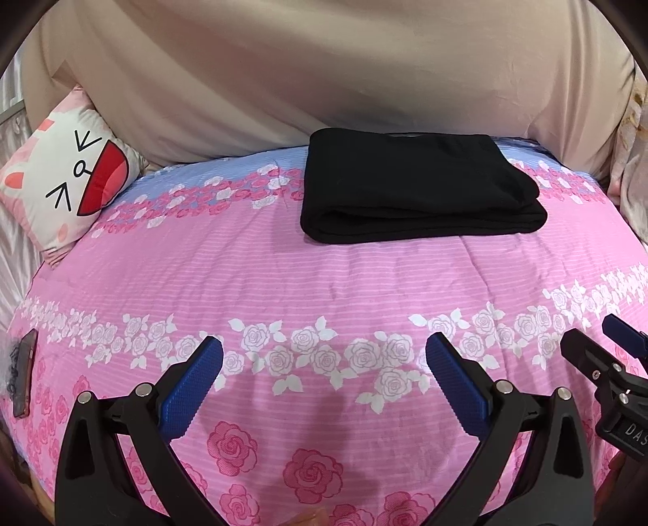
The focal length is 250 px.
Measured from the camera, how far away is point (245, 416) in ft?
0.468

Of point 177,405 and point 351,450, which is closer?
point 177,405

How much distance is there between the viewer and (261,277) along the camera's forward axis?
0.232 m

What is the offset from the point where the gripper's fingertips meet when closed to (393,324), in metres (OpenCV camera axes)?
(0.054, 0.012, 0.055)

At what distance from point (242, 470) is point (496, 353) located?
20.2 cm

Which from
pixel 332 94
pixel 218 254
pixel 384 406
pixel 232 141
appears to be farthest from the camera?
pixel 232 141

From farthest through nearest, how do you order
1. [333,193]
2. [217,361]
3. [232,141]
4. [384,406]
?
[232,141], [333,193], [384,406], [217,361]

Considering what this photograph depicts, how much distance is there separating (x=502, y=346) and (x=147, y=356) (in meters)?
0.303

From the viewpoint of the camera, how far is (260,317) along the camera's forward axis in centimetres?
20.2

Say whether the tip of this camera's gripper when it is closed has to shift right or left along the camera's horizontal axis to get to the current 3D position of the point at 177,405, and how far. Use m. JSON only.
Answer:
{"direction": "left", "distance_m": 0.050}

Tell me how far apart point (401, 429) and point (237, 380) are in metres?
0.120

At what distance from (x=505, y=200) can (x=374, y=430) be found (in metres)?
0.258

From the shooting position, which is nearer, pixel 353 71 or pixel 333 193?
pixel 333 193

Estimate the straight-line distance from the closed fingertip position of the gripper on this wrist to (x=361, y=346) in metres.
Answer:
0.060

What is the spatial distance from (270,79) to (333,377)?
408 mm

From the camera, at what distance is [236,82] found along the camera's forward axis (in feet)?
1.039

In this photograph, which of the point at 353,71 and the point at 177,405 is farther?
the point at 353,71

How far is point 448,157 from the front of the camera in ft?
0.906

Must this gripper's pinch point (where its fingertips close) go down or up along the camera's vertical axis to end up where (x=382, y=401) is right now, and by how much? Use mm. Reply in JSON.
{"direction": "down", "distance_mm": 57}

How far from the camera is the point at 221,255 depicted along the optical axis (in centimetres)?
26.1

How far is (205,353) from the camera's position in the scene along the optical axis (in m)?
0.094

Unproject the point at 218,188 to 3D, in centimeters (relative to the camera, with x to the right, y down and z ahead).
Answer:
(-17.8, -12.8, 38.4)

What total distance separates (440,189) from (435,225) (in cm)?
3.8

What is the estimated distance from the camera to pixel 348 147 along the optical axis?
290 millimetres

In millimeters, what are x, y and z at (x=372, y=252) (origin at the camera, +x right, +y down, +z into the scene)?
(48, -11, 241)

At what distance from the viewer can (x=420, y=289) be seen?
0.205 meters

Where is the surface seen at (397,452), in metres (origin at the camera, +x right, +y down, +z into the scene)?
(0.046, 0.117, 0.118)
